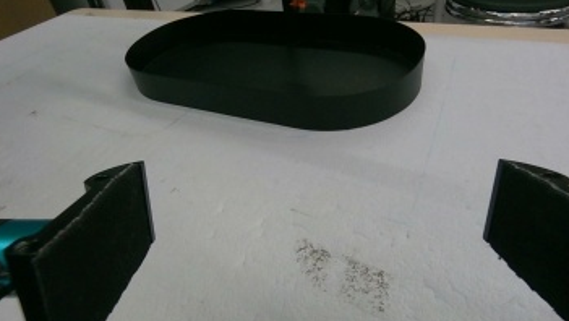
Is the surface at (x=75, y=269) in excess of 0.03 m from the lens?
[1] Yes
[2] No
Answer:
1
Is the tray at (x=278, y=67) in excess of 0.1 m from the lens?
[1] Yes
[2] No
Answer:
1
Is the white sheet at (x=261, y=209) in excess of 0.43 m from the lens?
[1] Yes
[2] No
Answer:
2
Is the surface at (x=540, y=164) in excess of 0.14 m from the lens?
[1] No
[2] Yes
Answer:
2
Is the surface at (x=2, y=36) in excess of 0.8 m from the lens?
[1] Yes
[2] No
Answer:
1
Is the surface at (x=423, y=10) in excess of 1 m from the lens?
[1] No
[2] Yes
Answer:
2
